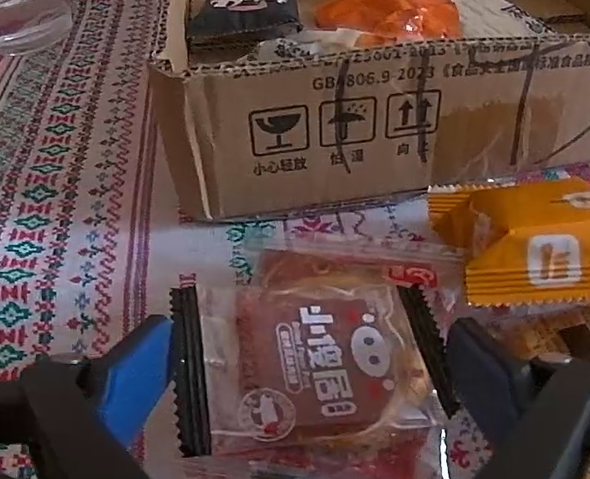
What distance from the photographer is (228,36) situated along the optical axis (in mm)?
289

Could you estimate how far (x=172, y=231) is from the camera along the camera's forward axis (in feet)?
0.779

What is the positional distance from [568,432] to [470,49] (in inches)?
6.02

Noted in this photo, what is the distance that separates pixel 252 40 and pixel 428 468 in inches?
8.63

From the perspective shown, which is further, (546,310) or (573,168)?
(573,168)

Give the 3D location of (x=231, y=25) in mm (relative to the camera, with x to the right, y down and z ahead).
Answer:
(-32, -105, 289)

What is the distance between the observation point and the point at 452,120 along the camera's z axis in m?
0.217

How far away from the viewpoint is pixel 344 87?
20.0cm

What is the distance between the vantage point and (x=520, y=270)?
0.524ft

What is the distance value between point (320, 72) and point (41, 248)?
13.0cm

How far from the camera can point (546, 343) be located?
0.169 meters

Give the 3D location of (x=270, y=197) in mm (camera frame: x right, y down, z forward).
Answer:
(-9, -15, 229)

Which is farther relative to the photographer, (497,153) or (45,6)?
(45,6)

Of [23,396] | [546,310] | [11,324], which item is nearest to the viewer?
[23,396]

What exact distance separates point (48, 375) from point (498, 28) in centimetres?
28.7

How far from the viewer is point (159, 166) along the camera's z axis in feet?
0.878

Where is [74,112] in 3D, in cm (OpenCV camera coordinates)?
(-11.6, -6.5, 30.2)

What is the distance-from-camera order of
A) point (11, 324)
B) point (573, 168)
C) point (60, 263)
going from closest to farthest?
point (11, 324) → point (60, 263) → point (573, 168)

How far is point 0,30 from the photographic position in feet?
1.150

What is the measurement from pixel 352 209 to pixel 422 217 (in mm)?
28

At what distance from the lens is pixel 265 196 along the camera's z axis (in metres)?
0.228

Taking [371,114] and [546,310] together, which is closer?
[546,310]

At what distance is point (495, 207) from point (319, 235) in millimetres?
70
